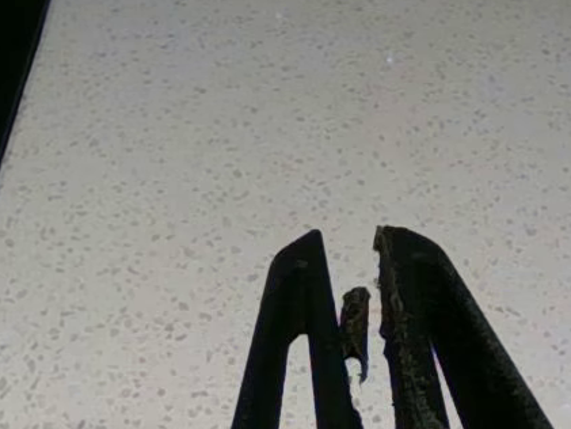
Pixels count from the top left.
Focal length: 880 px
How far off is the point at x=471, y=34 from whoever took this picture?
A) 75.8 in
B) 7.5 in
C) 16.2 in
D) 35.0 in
C)

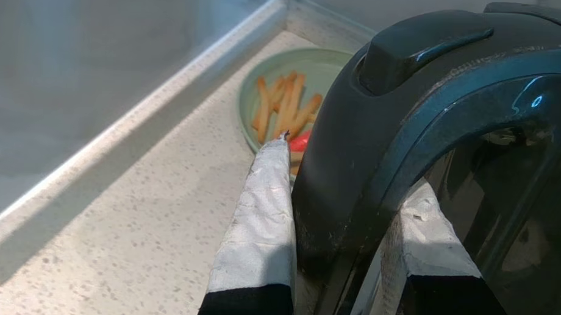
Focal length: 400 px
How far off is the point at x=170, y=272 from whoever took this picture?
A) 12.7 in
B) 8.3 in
A)

